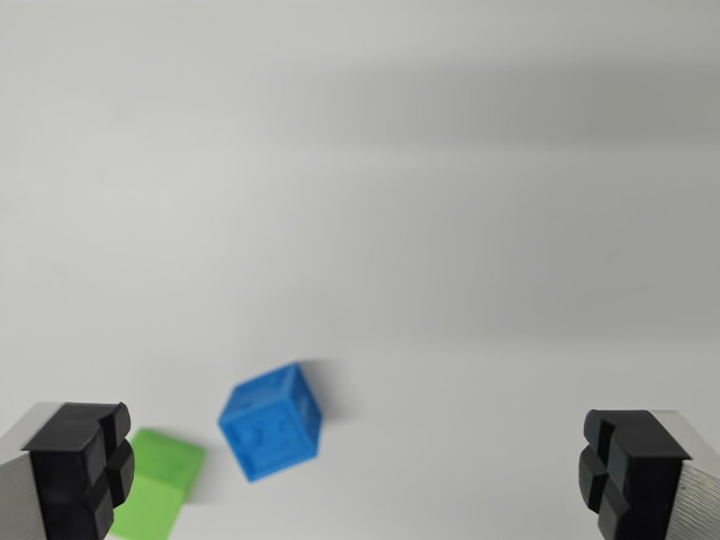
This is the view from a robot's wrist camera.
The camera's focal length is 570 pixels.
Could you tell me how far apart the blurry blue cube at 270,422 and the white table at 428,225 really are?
~17.9 centimetres

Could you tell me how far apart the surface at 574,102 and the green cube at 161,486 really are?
~39.4 centimetres

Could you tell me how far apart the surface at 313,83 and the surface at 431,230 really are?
~13.2 centimetres

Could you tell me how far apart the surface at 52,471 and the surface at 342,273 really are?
~33.7 centimetres

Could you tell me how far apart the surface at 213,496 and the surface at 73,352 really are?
~16.0 centimetres

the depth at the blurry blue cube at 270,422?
Roughly 39.7 centimetres from the viewpoint.

